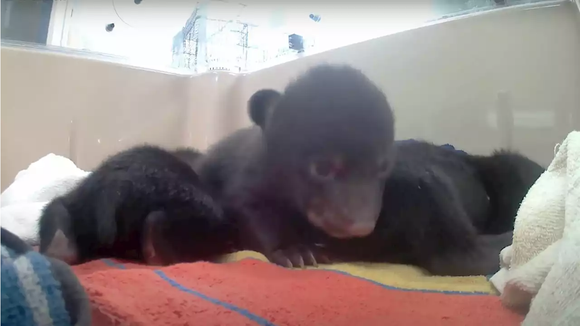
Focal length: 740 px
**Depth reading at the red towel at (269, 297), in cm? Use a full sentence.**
The red towel at (269, 297) appears at a camera distance of 61.0 cm.

